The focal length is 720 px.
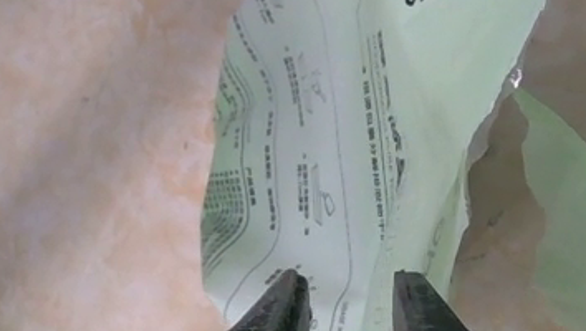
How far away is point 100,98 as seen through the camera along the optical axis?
0.53m

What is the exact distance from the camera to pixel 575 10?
1.216 ft

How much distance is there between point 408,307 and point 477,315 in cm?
25.8

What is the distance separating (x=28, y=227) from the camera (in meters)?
0.54

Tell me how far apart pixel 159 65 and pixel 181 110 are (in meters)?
0.04

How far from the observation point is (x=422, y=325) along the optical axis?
10.8 cm

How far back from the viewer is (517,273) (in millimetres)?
356

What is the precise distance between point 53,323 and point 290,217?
273 mm

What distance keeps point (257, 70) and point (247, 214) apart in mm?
66

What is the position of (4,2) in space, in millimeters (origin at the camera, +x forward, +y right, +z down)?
(612, -232, -132)

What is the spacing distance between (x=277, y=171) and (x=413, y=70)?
148 mm

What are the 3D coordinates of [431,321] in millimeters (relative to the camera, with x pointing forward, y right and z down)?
(109, 22, 24)

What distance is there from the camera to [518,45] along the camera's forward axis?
14.0cm

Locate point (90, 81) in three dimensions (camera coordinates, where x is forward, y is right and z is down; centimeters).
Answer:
(54.1, -14.5, -6.0)

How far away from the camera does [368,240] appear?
25.4 cm

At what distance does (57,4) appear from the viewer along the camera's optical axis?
22.79 inches

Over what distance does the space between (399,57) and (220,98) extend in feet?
0.60

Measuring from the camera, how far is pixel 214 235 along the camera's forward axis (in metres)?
0.34
